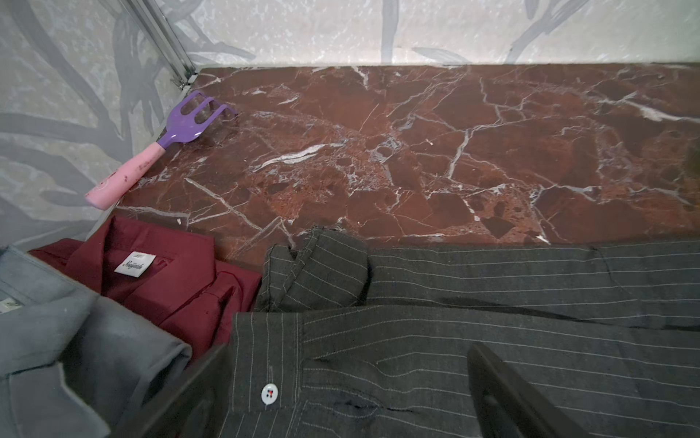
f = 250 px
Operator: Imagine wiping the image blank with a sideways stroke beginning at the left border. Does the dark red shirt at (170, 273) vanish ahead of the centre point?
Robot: yes
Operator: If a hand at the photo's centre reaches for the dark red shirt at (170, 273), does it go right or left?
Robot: left
